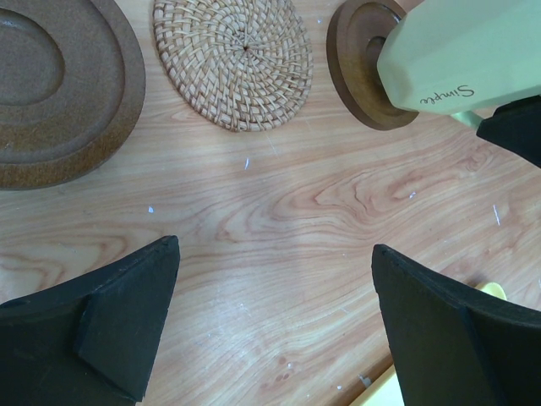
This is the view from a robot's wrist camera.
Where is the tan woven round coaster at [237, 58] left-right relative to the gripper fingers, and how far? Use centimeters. Left: 2.5 cm.
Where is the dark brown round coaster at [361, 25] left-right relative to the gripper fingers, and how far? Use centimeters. Right: 6.3 cm.
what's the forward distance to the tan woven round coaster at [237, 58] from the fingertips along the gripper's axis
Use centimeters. 11.3 cm.
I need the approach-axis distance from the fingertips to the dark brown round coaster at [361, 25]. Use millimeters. 190 mm.
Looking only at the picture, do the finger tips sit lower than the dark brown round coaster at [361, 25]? Yes.
